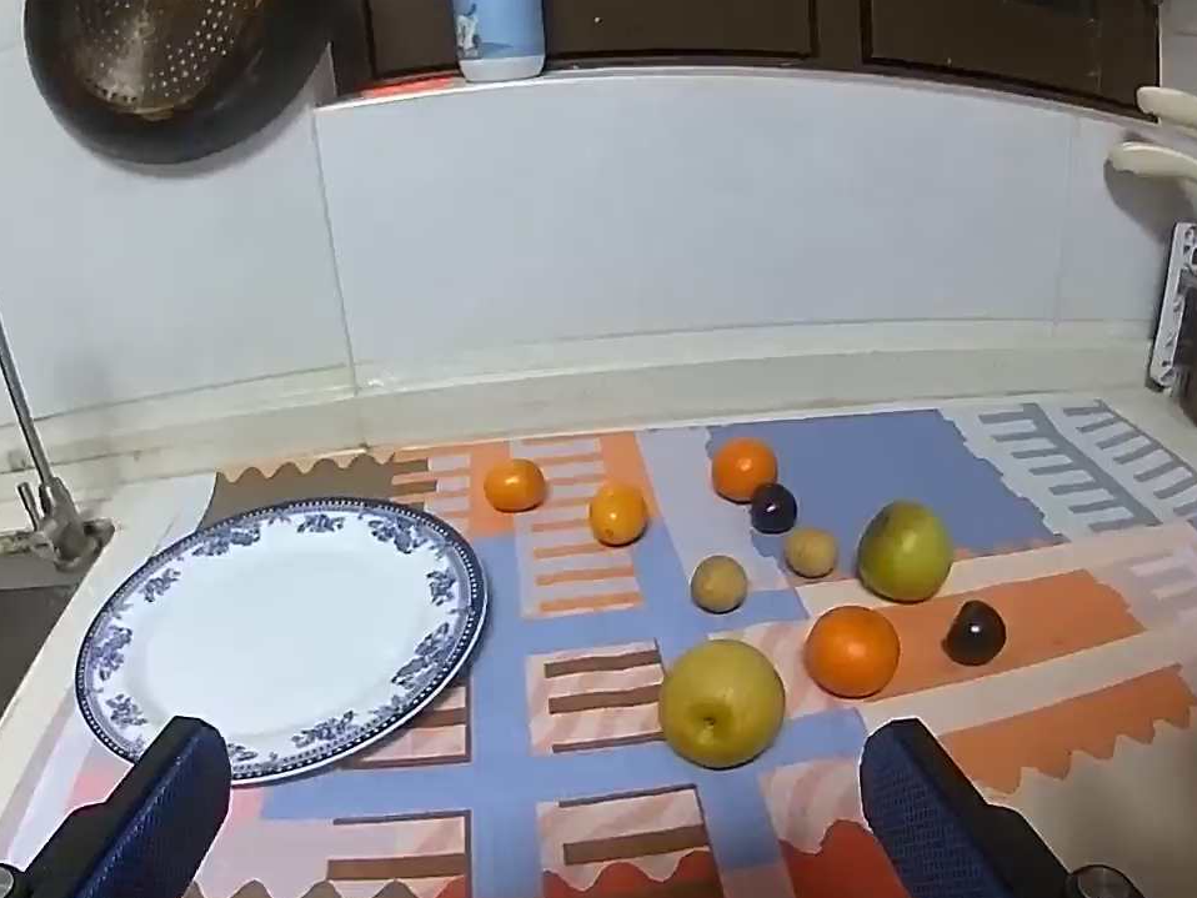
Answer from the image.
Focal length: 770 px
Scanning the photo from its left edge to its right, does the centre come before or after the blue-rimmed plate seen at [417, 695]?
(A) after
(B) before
A
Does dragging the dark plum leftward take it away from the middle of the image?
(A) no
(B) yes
A
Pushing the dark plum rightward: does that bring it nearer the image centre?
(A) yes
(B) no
B
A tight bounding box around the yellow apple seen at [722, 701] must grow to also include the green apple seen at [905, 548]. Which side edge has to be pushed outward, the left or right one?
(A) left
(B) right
B
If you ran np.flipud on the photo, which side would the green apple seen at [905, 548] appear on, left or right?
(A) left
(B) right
B
